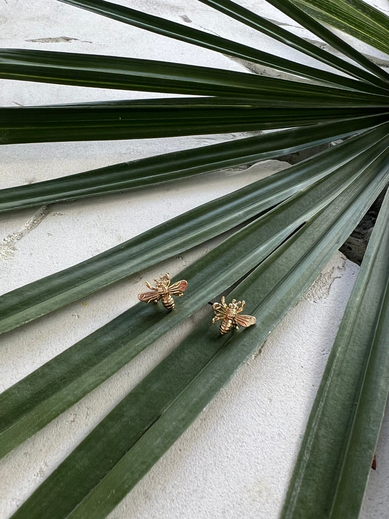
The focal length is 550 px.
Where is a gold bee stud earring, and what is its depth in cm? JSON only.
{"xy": [164, 291], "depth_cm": 12.9}
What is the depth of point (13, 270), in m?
0.148
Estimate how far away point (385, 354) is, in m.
0.123
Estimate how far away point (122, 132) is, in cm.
17.1
